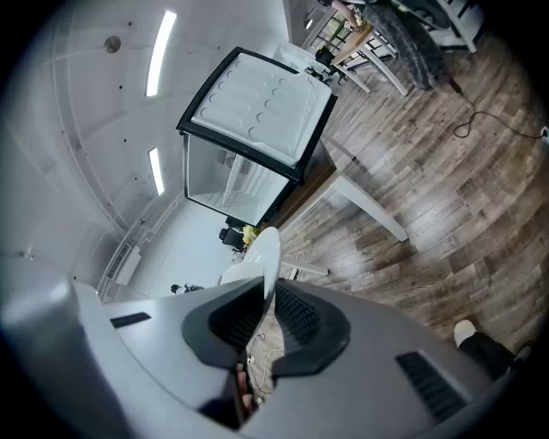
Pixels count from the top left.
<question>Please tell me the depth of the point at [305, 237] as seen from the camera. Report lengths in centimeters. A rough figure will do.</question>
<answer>171 cm.</answer>
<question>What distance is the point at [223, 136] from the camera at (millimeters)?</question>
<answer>358 mm.</answer>
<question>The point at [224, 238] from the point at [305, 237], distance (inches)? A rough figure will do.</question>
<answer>115 in.</answer>
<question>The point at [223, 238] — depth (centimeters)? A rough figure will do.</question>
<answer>384 cm.</answer>
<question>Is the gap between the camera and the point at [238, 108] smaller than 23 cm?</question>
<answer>No.</answer>
